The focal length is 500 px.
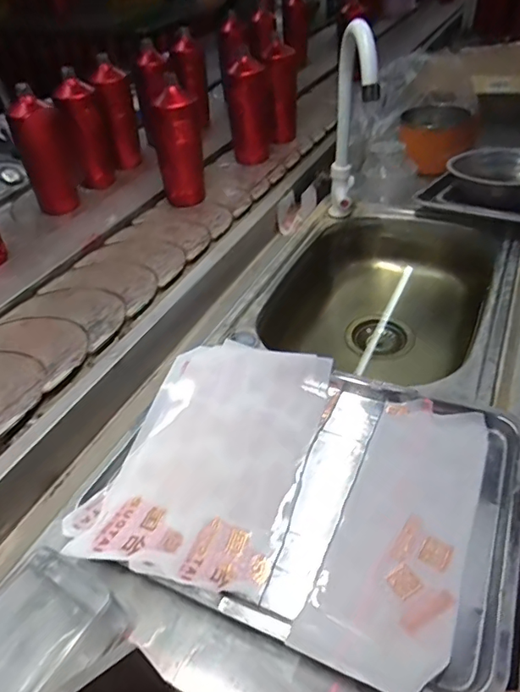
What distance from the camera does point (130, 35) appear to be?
203.6 cm

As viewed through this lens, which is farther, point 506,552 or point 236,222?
point 236,222

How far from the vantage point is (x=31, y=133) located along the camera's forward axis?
0.849 meters

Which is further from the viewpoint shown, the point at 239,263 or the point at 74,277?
the point at 239,263

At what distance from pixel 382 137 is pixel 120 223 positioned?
0.537 metres

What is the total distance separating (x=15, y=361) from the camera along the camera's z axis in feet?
2.073

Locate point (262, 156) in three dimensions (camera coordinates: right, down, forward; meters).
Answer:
(0.005, -0.410, 1.080)

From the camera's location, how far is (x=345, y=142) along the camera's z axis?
822 millimetres

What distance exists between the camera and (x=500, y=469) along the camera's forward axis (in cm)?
47.4

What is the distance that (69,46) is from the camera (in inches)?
84.08

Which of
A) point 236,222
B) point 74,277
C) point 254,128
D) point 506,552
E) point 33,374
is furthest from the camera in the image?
point 254,128

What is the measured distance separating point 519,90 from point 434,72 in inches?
9.76

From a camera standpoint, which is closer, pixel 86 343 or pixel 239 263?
pixel 86 343

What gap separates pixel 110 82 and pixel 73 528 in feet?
2.863

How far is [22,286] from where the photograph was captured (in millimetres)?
750

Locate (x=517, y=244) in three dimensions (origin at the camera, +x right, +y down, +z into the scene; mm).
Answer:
(395, -156, 767)

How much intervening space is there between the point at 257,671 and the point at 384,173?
2.676 ft

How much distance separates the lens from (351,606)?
15.46 inches

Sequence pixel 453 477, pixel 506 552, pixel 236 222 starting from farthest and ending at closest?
1. pixel 236 222
2. pixel 453 477
3. pixel 506 552

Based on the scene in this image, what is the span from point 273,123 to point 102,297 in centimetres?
59.3

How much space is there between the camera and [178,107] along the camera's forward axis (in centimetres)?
82.2

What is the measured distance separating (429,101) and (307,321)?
508 mm

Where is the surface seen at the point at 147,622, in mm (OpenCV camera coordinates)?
(-91, 225, 406)
